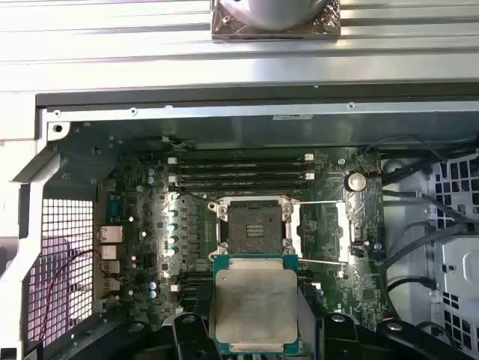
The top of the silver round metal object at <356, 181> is 2.3 centimeters above the tabletop.
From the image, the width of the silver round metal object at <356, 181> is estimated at 2.1 centimeters.
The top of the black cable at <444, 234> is 8.8 centimeters above the tabletop.
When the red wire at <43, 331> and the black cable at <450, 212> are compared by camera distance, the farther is the black cable.
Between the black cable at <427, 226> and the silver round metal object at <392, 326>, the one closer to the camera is the silver round metal object.
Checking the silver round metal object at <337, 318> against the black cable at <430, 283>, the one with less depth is the silver round metal object.
